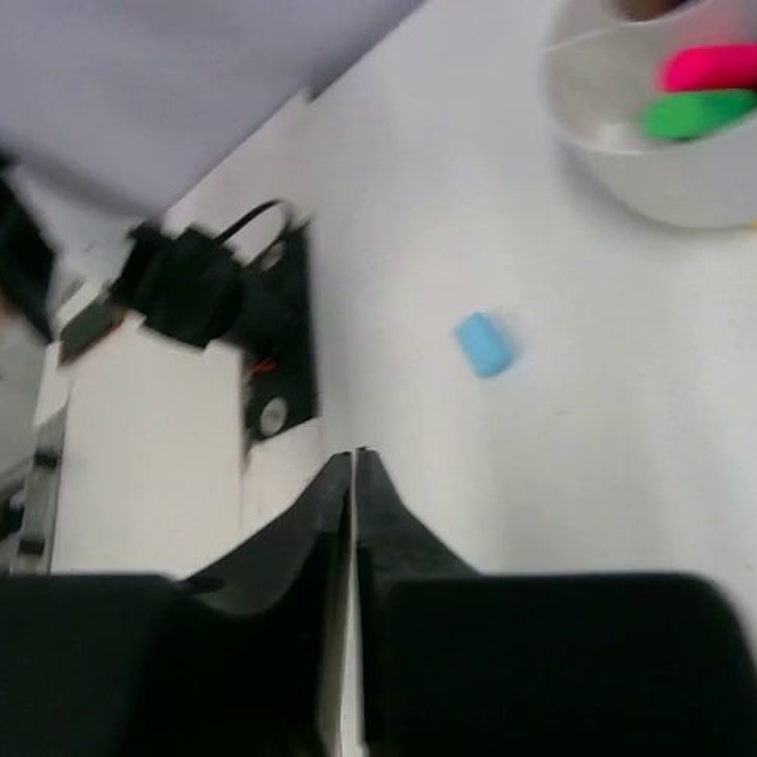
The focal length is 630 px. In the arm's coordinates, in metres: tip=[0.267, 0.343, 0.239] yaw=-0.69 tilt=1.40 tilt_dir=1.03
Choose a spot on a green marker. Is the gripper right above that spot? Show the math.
Green marker: pixel (683, 114)
Where the gripper would land: (652, 576)
Error right in the image ≈ 0.080 m
Error up in the image ≈ 0.148 m
Image right, in the arm's axes = (cos(yaw), sin(yaw)) = (cos(-0.69), sin(-0.69)) = (0.771, -0.637)
Image up, in the arm's axes = (-sin(yaw), cos(yaw)) = (0.637, 0.771)
Move = error right · image right + error up · image up = 0.080 · (0.771, -0.637) + 0.148 · (0.637, 0.771) = (0.156, 0.063) m
Goal = tip + move = (0.267, 0.343) + (0.156, 0.063) = (0.423, 0.406) m
Distance to move = √(0.156² + 0.063²) = 0.168 m
Lined up (within 0.02 m)? 0.168 ≥ 0.02, so no
